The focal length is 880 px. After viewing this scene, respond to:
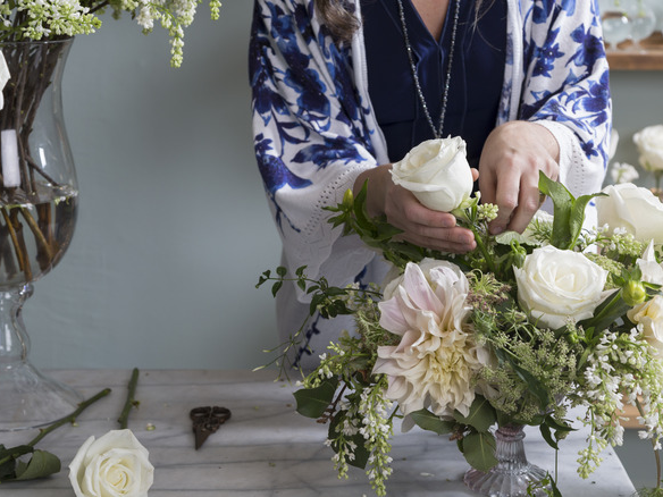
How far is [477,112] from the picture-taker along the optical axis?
116cm

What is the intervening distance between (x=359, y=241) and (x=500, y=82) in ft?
0.93

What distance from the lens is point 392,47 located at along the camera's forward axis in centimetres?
114

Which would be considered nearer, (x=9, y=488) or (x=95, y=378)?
(x=9, y=488)

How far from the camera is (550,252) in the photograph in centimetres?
67

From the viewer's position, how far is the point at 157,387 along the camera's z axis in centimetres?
103

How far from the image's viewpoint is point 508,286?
0.69 m

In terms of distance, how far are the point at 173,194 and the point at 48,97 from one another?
3.00 ft

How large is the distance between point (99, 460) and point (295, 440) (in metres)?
0.23

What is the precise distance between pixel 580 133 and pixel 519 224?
0.88ft

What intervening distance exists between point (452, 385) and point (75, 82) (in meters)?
1.30

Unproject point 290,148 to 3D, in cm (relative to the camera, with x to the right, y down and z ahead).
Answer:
(-5, -13, 112)

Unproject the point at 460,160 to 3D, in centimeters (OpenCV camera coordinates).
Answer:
(10, -7, 71)

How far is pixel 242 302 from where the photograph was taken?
1890 millimetres

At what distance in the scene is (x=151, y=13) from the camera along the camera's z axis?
85 cm

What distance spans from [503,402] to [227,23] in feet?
4.04

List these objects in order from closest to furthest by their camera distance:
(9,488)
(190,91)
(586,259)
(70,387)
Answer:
(586,259)
(9,488)
(70,387)
(190,91)

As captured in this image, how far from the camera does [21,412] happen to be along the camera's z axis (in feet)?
3.08

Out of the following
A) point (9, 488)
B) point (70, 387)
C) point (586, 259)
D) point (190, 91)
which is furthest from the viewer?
point (190, 91)

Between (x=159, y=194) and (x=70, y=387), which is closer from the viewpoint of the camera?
(x=70, y=387)

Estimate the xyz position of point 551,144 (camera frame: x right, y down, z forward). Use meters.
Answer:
(0.24, -0.11, 0.97)

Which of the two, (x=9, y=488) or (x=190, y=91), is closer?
(x=9, y=488)

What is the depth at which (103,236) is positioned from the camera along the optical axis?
6.00ft
